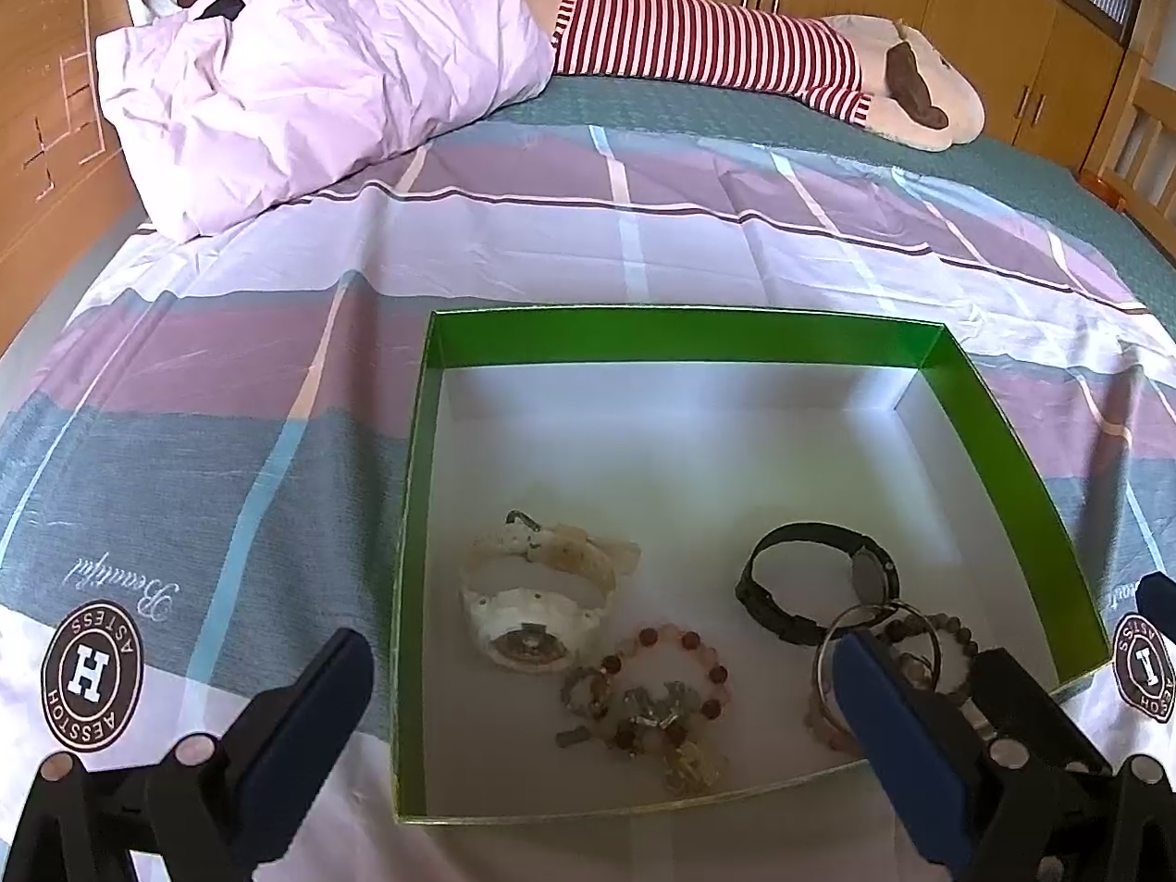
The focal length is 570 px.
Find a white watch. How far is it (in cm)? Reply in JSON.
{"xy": [520, 628], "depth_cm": 19.2}
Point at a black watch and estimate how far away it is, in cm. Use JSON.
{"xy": [875, 578], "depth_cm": 23.2}
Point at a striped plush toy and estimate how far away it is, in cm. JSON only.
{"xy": [875, 73], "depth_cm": 68.9}
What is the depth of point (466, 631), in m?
0.226
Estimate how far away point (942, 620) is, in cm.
23.7
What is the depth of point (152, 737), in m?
0.174
